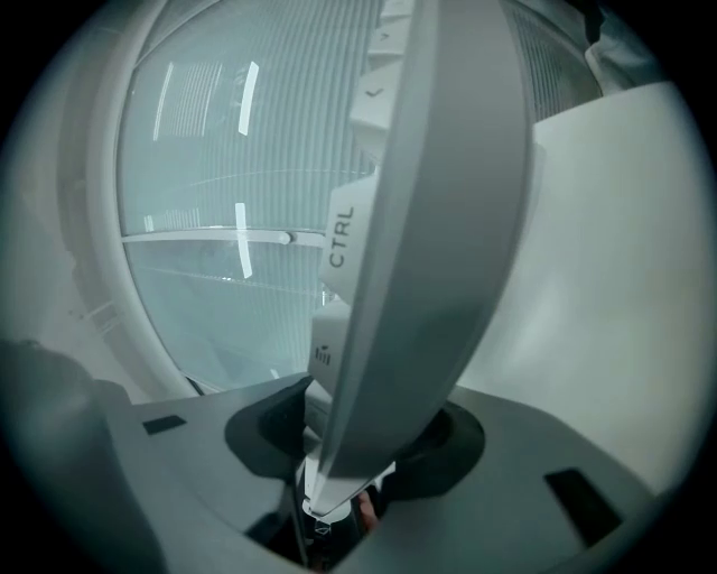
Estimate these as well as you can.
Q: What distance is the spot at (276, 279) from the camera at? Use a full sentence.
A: From where the picture was taken, the spot at (276, 279) is about 44.4 cm away.
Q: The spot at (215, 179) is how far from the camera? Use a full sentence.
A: Measured from the camera, the spot at (215, 179) is 34.5 cm away.
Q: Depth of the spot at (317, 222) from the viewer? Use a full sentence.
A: Looking through the camera, the spot at (317, 222) is about 37.6 cm away.
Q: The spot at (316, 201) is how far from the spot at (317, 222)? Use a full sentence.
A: distance from the spot at (317, 222) to the spot at (316, 201) is roughly 5.0 cm
